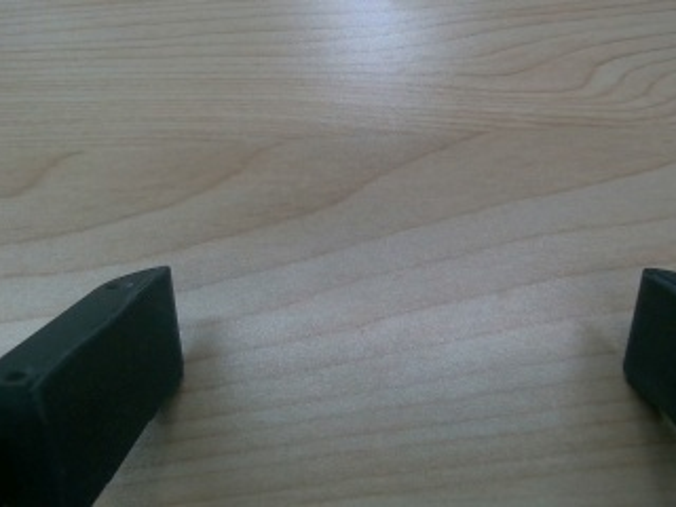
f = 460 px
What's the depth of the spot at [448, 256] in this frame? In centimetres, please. 10.8 centimetres
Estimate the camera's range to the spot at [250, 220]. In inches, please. 4.5 inches
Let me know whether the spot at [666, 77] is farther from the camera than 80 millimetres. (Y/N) Y
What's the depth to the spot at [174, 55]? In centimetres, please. 14.3 centimetres
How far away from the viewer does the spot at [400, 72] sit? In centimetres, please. 13.6 centimetres
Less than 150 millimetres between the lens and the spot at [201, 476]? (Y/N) Y
